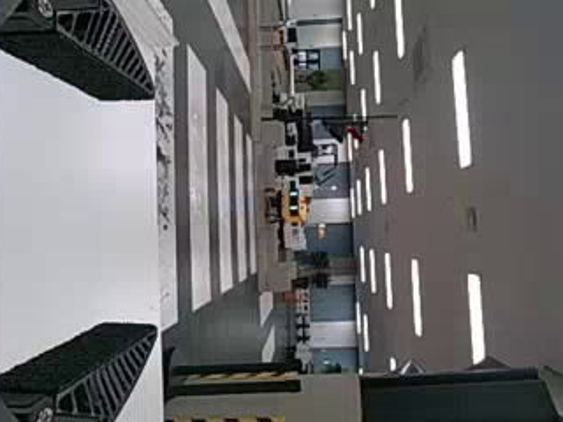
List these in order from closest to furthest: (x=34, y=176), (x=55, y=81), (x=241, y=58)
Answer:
(x=34, y=176) < (x=55, y=81) < (x=241, y=58)

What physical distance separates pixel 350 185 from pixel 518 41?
690.0cm

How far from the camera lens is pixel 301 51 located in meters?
9.216

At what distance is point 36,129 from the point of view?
37.3cm

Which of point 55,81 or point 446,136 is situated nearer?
point 55,81

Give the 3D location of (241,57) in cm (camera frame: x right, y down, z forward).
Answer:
(-59.7, -234.3, 581.7)

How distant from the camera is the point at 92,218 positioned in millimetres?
459

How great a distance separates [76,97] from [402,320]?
751.9cm

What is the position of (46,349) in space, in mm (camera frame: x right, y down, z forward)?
(-224, 132, 373)

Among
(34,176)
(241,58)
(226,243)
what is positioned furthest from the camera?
(241,58)

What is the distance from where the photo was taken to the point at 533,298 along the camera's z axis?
2878 mm

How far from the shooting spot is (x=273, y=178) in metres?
8.276

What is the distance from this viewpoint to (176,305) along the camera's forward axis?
275.6 centimetres

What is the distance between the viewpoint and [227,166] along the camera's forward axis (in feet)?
15.031

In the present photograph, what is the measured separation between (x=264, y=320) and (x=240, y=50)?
4.593m

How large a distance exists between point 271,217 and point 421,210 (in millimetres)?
2740

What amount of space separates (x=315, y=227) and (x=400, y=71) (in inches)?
181.68

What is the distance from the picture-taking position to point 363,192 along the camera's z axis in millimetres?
9151

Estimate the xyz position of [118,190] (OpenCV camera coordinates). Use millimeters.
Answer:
(-219, -27, 523)

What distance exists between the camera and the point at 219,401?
2.398m

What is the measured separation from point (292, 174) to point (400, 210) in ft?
9.330

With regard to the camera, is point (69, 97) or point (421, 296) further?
point (421, 296)

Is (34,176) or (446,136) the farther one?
(446,136)
